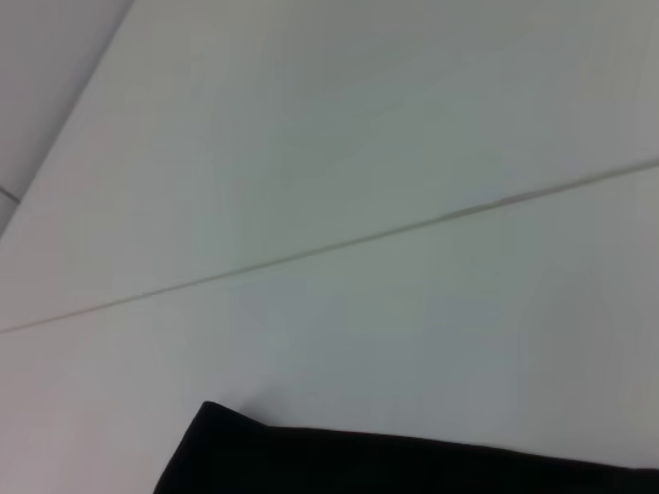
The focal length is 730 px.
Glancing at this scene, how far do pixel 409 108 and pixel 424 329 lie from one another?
165 millimetres

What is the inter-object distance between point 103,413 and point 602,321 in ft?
1.035

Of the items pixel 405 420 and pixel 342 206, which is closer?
pixel 405 420

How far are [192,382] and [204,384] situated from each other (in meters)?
0.012

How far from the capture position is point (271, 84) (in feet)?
1.933

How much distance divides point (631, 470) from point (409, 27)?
0.347 m

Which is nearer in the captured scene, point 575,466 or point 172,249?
point 575,466

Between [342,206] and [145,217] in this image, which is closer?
[342,206]

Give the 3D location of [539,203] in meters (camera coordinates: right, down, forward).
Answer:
(0.096, -0.020, 0.334)

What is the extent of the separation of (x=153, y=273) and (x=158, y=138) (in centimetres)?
18.5

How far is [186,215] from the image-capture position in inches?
21.69

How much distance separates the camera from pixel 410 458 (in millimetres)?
296

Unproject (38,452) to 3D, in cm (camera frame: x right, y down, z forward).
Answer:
(-18.9, 13.3, 49.0)

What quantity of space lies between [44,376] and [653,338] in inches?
17.10

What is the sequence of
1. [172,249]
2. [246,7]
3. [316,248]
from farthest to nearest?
[246,7] → [172,249] → [316,248]

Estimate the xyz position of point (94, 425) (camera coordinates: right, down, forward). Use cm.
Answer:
(-14.5, 11.0, 46.4)

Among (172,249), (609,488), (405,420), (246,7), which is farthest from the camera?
(246,7)

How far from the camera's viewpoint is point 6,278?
0.708 m

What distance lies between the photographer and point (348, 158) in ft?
1.496

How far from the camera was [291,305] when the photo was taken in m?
0.406

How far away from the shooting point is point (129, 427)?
43.7 cm

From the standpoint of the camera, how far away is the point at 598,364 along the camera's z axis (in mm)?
269

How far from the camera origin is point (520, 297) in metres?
0.310
